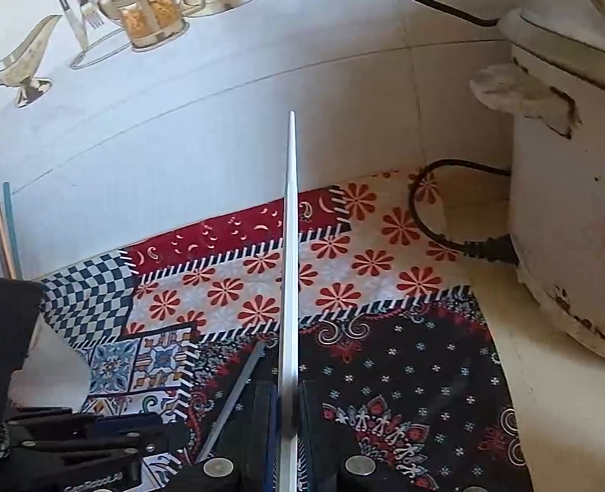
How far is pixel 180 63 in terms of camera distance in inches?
11.26

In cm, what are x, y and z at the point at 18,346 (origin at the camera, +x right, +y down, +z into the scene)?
(-11.1, 3.5, 11.2)

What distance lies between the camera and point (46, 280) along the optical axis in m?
0.424

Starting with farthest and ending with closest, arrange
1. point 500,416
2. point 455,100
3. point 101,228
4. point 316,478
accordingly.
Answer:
point 101,228, point 455,100, point 500,416, point 316,478

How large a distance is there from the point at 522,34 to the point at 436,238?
18.6cm

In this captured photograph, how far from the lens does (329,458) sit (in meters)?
0.075

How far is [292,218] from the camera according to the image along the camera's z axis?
159 millimetres

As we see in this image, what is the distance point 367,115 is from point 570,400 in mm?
288

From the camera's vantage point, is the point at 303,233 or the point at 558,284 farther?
the point at 303,233

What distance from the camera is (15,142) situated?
30.8 cm

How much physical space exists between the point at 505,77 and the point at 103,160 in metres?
0.357

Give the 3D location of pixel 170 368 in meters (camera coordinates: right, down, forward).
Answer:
(-0.120, 0.109, 0.312)

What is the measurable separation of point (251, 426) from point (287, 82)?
289 mm

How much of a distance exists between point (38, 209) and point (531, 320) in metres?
0.521

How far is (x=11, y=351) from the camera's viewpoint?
10.9 centimetres

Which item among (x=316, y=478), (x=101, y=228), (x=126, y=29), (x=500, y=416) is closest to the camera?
(x=316, y=478)

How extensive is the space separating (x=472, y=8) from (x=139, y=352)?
448 mm

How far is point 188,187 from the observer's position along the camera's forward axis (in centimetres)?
36.9

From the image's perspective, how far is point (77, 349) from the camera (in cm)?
36.4

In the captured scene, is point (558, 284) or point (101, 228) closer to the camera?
point (558, 284)

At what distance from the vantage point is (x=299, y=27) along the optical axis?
27.3cm

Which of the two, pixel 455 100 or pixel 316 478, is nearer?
pixel 316 478

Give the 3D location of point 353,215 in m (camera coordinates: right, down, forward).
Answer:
(0.050, -0.030, 0.364)
